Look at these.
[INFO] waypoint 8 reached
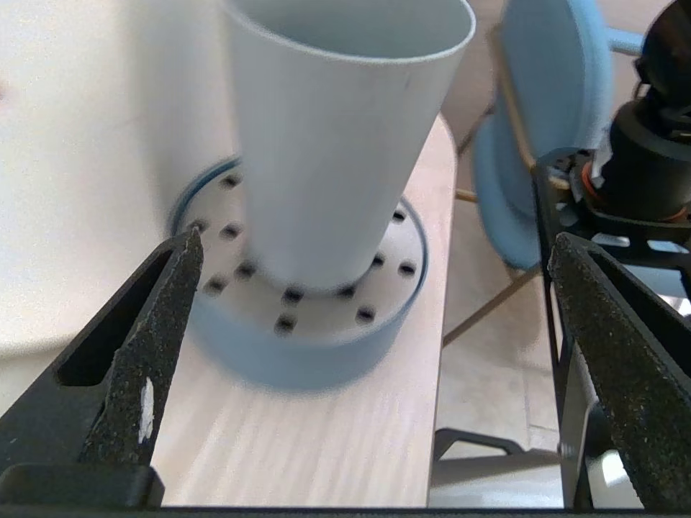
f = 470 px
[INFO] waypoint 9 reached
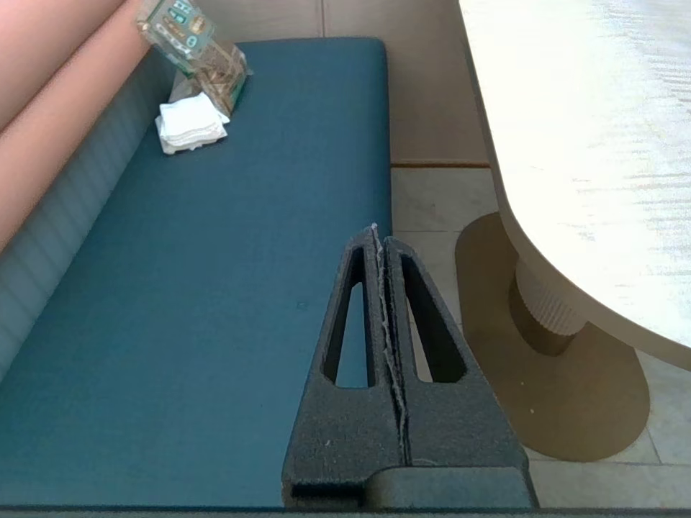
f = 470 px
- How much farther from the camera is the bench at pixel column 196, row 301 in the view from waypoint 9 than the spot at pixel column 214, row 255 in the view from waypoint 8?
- 0.533 m
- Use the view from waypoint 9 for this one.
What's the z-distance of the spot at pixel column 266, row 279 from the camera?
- 0.774 m
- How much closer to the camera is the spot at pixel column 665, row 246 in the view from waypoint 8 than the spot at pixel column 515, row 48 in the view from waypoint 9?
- 0.176 m
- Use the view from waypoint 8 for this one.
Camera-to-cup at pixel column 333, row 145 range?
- 0.156 m
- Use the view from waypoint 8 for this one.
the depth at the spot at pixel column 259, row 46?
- 0.138 m
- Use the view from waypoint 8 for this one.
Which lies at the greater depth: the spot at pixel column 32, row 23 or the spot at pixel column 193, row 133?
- The spot at pixel column 193, row 133
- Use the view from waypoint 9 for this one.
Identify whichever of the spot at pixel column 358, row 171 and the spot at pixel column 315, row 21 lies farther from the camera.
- The spot at pixel column 315, row 21
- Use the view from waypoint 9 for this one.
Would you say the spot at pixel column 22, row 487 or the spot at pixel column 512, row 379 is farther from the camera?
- The spot at pixel column 512, row 379
